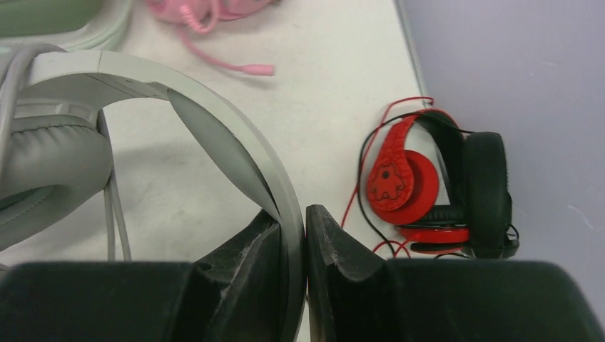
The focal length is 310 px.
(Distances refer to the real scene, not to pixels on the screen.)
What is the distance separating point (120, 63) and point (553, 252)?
1.729 feet

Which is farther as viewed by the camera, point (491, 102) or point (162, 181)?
point (491, 102)

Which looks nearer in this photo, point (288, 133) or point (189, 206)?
point (189, 206)

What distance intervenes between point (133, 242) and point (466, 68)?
0.486 m

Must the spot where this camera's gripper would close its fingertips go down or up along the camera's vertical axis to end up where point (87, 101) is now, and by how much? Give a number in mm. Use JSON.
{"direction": "up", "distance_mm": 47}

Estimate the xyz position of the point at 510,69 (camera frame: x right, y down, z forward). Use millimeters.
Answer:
(280, -134, 407)

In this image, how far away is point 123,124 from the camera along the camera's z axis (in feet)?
0.928

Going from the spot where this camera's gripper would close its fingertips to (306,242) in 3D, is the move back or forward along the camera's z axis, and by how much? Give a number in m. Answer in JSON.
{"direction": "back", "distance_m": 0.035}

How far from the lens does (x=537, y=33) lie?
1.228ft

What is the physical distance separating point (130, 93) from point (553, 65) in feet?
1.498

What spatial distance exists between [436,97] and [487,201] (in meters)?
0.246

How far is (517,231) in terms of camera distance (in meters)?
0.445

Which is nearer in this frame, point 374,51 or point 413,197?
point 413,197

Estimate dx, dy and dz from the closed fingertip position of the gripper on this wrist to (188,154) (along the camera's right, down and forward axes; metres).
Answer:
(-0.107, -0.033, 0.155)

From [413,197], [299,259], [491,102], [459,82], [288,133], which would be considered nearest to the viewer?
[299,259]

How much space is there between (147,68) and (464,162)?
0.337 meters

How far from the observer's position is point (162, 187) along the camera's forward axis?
0.951 feet

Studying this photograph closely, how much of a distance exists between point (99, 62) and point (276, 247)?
91 millimetres

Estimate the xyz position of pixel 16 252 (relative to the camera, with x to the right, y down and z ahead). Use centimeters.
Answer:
(-22.1, 6.4, 23.8)

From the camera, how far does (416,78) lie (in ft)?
1.525

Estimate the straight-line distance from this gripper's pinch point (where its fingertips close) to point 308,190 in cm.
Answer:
20.7

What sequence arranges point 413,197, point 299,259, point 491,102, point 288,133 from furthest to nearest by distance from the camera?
1. point 491,102
2. point 288,133
3. point 413,197
4. point 299,259

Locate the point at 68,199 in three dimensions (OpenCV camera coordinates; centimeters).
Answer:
(-10.7, 1.3, 14.2)

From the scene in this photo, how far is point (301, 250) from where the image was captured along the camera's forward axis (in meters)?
0.111

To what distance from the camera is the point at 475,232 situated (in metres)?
0.328

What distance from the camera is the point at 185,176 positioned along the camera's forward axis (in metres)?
0.301

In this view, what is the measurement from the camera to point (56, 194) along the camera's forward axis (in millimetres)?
136
